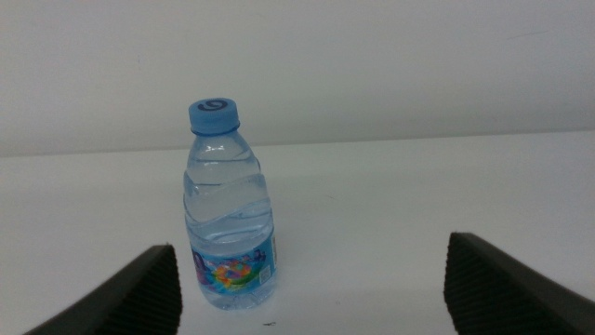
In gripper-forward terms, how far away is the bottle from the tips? 16.0 centimetres
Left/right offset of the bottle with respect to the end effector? 5.3 centimetres left
